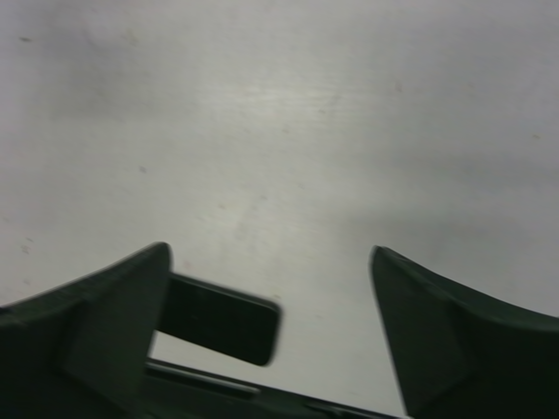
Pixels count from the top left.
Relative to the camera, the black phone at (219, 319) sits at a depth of 14 inches.
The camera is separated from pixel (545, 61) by 10 inches.
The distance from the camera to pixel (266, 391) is 15 inches.
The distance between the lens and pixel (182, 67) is 13 inches.
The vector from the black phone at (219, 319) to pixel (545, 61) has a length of 14 inches.
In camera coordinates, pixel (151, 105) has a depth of 13 inches.
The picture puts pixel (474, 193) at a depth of 11 inches.
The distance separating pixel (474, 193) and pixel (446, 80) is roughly 4 inches.
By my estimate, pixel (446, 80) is 11 inches from the camera.
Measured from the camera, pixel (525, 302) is 11 inches away.
